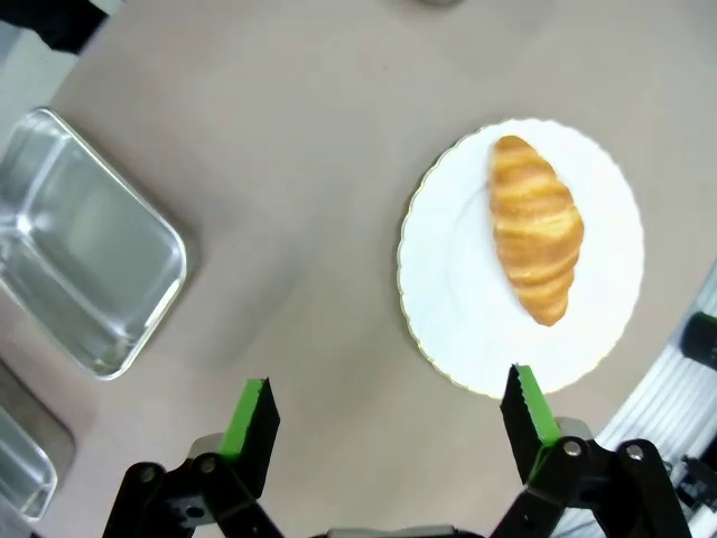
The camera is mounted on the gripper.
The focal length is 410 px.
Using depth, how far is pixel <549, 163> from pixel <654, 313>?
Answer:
Roughly 20.0 centimeters.
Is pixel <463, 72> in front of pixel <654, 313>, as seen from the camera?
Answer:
Yep.
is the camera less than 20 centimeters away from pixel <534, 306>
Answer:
Nope.
